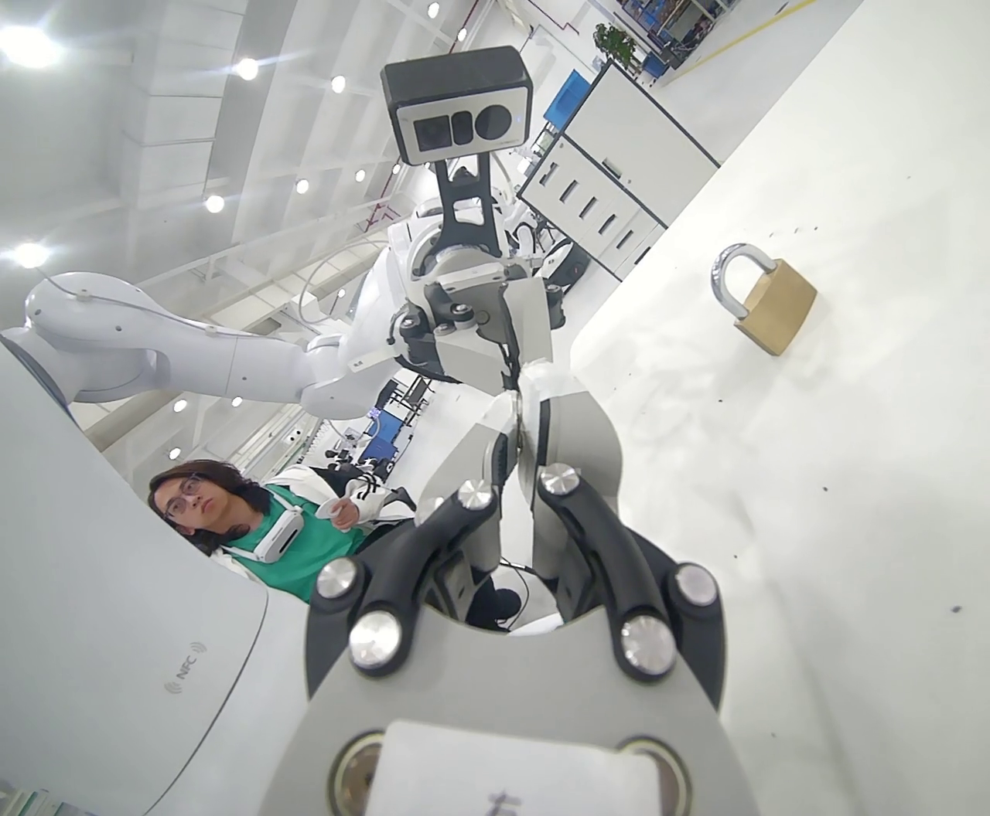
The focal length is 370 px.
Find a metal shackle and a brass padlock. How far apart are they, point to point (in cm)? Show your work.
Metal shackle: at (740, 250), depth ≈ 20.3 cm
Brass padlock: at (775, 310), depth ≈ 20.2 cm
Offset in the image plane ≈ 3.9 cm
Depth offset = 20.3 - 20.2 = 0.1 cm
Total distance = √(offset in the image plane² + depth offset²) = √(3.9² + 0.1²) = 3.9 cm
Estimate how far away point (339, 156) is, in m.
4.968
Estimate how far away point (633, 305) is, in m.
0.429
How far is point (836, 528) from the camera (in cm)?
13.2
